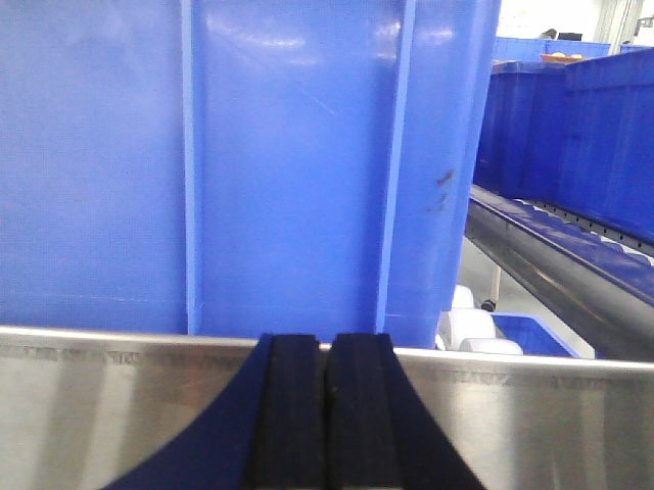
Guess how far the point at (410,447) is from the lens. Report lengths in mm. 76mm.
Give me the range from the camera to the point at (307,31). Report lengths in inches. It's 6.7in away.
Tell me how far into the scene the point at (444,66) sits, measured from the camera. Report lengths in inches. Approximately 7.1in.
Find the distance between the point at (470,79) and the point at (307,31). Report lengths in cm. Somewhere around 6.1cm.
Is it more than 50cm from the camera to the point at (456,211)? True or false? False.
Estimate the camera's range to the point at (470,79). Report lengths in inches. Looks like 7.2in.
